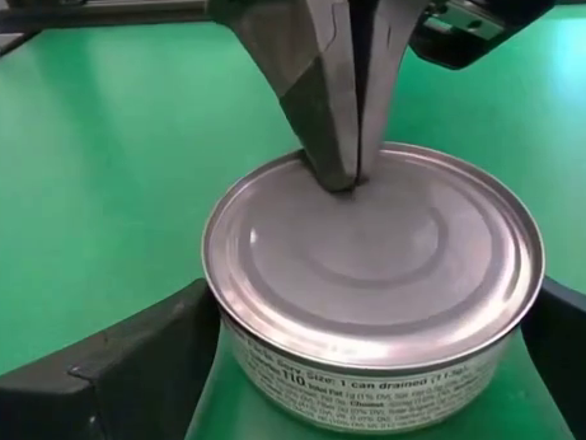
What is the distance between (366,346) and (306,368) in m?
0.013

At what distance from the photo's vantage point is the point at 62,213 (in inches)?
7.17

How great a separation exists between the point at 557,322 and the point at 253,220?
76mm

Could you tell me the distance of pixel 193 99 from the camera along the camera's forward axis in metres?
0.262

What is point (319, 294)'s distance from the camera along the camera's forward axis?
92mm

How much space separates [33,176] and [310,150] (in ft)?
0.492

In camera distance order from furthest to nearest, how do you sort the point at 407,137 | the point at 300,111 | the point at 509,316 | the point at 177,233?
1. the point at 407,137
2. the point at 177,233
3. the point at 300,111
4. the point at 509,316

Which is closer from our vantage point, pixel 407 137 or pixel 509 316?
pixel 509 316

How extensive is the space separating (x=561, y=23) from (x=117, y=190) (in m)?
0.385

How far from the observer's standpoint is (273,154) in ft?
0.676

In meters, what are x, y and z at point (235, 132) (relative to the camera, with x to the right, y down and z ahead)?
(-0.030, -0.046, 0.226)

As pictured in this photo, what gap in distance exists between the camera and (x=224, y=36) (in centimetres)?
36.1

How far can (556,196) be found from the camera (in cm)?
16.5

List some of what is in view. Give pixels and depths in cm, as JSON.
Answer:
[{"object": "tin", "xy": [379, 260], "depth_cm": 9.8}]

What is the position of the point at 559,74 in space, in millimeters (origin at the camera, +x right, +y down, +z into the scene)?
(179, -98, 262)

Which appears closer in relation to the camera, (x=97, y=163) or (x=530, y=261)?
(x=530, y=261)

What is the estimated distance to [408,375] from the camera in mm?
78

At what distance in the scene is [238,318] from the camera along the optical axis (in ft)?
0.287
